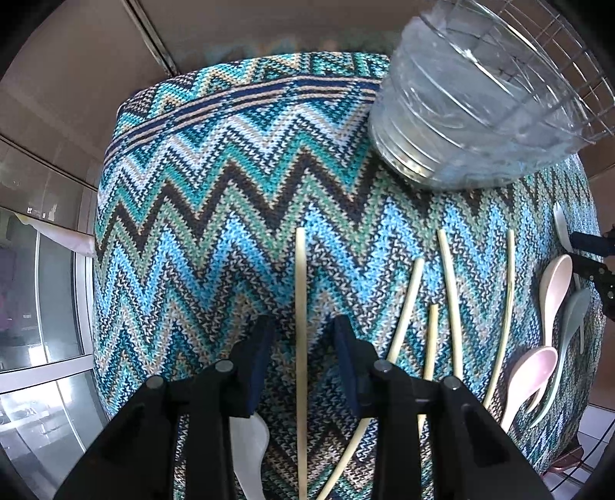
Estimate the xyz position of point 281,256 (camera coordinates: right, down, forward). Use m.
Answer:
(-0.012, -0.001, 0.125)

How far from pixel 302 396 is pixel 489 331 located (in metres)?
0.129

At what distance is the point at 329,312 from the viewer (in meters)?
0.121

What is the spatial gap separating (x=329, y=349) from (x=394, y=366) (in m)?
0.049

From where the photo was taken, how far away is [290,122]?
134 mm

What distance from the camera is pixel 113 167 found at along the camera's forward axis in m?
0.132

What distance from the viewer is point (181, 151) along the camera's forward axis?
0.435ft

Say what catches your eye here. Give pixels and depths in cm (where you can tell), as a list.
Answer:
- grey spoon (573, 319)
- wire rack (569, 50)
- zigzag knit cloth (215, 215): 12.8 cm
- white spoon (250, 454): 10.6 cm
- clear plastic bowl (473, 112)

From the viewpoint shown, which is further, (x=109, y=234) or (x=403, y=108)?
(x=109, y=234)

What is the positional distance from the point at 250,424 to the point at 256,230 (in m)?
0.110

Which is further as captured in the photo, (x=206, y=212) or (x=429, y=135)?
(x=206, y=212)

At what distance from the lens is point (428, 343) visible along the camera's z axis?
117mm

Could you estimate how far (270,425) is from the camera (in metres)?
0.115

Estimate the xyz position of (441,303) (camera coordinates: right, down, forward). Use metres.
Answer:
(0.081, 0.026, 0.122)

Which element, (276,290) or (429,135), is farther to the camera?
(276,290)

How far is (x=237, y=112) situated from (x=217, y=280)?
11.4cm

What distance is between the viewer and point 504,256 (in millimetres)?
123

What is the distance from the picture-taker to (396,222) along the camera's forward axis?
12.7 centimetres
